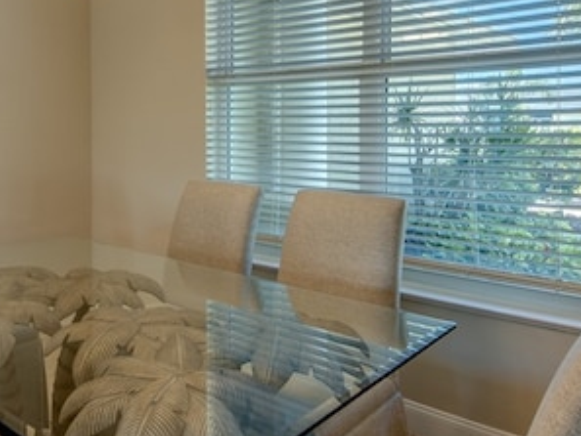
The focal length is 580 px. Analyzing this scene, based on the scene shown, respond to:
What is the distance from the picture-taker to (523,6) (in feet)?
6.76

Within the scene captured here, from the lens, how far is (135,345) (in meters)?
1.40

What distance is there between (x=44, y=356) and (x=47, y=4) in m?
2.39

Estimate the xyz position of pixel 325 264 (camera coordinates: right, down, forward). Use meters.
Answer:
(0.11, 0.15, 2.06)

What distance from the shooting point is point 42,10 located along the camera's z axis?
302cm

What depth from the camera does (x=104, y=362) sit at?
130 centimetres

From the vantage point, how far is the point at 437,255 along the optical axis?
2.37 meters

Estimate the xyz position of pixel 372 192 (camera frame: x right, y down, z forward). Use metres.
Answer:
(0.33, -0.12, 2.48)

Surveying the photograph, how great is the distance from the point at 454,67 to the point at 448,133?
252 millimetres

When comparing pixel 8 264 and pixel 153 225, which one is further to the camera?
pixel 153 225

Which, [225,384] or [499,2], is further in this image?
[499,2]

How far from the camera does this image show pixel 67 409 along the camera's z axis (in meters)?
1.15

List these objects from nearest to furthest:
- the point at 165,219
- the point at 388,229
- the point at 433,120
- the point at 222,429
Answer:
the point at 222,429 → the point at 388,229 → the point at 433,120 → the point at 165,219

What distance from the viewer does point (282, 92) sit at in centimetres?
269

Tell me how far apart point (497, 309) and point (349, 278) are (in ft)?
1.92

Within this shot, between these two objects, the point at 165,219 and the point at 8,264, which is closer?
the point at 8,264

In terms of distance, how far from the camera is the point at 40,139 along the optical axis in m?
3.12

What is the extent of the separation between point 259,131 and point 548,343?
1.45m

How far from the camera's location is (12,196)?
9.94 ft

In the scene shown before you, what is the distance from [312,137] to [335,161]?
0.16m

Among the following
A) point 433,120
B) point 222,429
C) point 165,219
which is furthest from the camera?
point 165,219

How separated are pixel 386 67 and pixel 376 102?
15cm

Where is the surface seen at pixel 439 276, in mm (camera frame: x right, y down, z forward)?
(568, 213, 2410)
